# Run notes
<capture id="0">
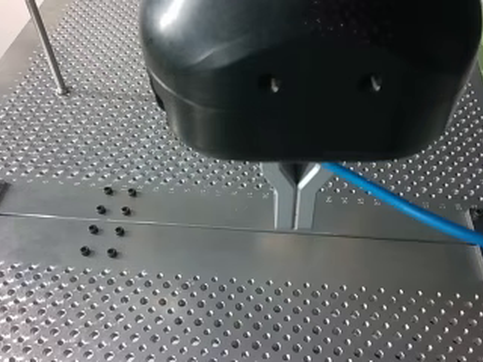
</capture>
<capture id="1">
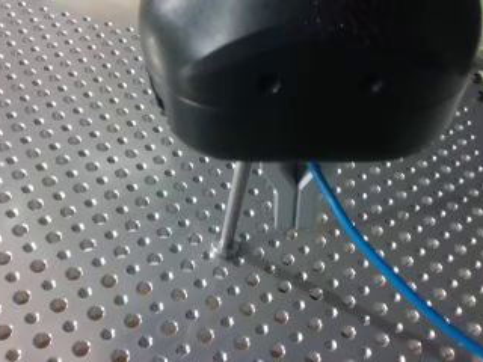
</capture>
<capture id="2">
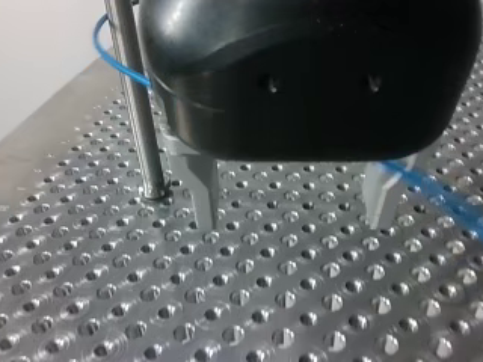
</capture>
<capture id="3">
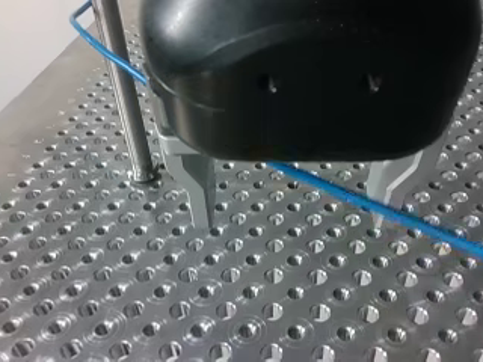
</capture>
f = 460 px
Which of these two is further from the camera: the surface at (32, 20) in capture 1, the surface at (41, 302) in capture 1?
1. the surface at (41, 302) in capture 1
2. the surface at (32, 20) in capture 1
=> 2. the surface at (32, 20) in capture 1
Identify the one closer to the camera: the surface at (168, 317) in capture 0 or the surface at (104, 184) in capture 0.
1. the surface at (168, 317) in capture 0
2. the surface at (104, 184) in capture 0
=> 1. the surface at (168, 317) in capture 0
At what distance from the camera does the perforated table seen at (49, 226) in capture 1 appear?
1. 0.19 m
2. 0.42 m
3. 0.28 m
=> 3. 0.28 m
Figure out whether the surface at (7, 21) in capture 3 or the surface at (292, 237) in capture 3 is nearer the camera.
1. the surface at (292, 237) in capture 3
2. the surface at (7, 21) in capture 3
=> 1. the surface at (292, 237) in capture 3
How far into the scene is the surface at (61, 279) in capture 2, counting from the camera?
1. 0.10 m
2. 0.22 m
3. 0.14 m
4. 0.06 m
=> 2. 0.22 m
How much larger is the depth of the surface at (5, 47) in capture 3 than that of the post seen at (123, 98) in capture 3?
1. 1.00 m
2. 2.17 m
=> 1. 1.00 m
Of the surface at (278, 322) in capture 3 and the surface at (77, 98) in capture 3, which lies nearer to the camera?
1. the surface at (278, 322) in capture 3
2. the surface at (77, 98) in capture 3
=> 1. the surface at (278, 322) in capture 3
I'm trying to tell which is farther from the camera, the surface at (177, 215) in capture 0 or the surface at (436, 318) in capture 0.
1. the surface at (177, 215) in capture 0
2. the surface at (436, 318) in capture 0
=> 1. the surface at (177, 215) in capture 0
